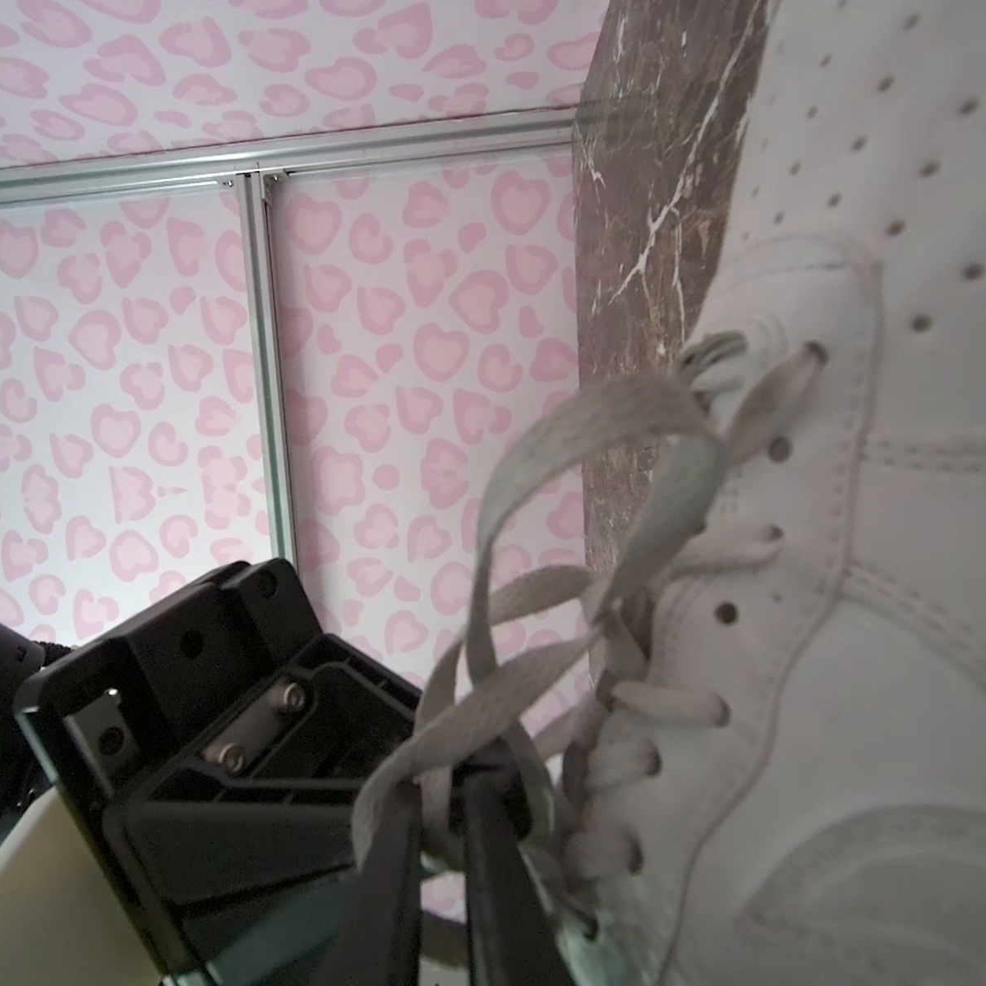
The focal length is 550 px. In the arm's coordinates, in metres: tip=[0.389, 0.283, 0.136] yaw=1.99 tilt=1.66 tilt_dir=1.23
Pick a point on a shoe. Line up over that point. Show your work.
Shoe: pixel (896, 744)
Spot straight below the gripper: (597, 813)
Gap right in the picture: about -0.025 m (measured parallel to the ground, though from here the point appears right of the landing spot)
Gap up in the picture: about -0.012 m (measured parallel to the ground, though from here the point appears above the landing spot)
Picture right, in the arm's axes = (cos(yaw), sin(yaw)) = (cos(1.99), sin(1.99)) = (-0.407, 0.913)
Picture up, in the arm's axes = (-sin(yaw), cos(yaw)) = (-0.913, -0.407)
Move = gap right * picture right + gap up * picture up = -0.025 * (-0.407, 0.913) + (-0.012) * (-0.913, -0.407) = (0.021, -0.018) m
New position = tip + move = (0.389, 0.283) + (0.021, -0.018) = (0.410, 0.265) m
Length of the move = sqrt(0.021^2 + (-0.018)^2) = 0.028 m
Already lined up (within 0.02 m)? 0.028 >= 0.02, so no
